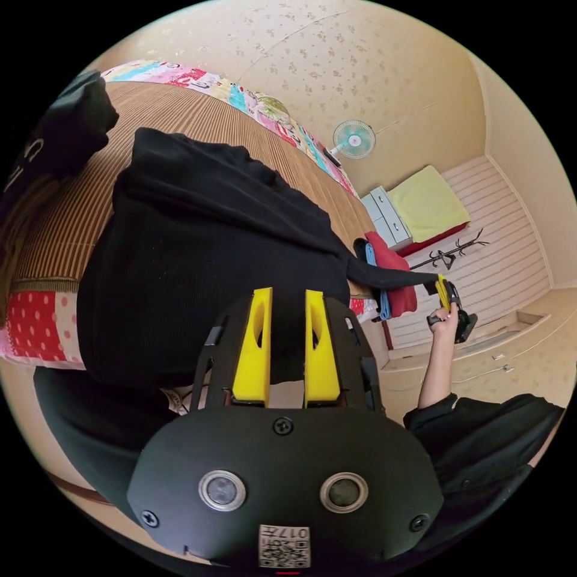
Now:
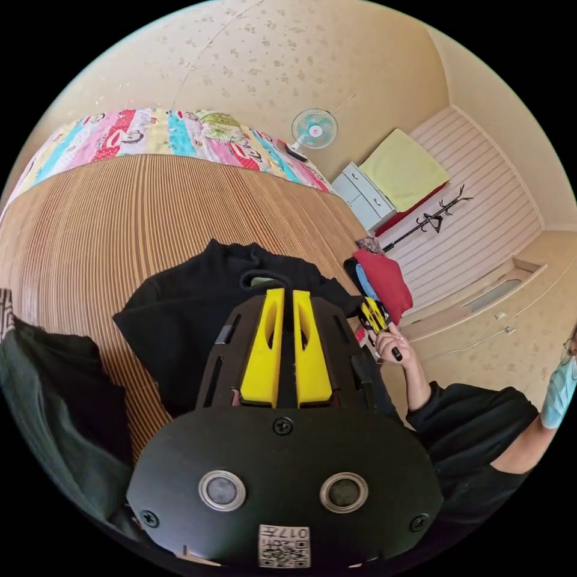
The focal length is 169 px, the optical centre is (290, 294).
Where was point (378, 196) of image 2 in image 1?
[398, 222]
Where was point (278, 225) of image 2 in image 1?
[301, 182]
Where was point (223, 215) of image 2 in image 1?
[256, 150]
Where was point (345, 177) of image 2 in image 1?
[371, 198]
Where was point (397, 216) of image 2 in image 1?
[412, 245]
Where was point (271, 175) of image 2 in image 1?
[305, 155]
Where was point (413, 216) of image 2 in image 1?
[428, 250]
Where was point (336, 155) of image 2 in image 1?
[368, 175]
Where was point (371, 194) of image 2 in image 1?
[392, 218]
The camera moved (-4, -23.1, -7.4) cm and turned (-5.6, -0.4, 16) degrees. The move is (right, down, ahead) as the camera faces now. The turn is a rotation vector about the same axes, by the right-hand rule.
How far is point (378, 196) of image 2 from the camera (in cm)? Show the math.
Same point in image 1: (398, 222)
Lens distortion: too large to triangulate
Depth ≈ 184.5 cm
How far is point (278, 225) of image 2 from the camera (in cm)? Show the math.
Same point in image 1: (301, 182)
Lens distortion: too large to triangulate
Depth ≈ 61.0 cm
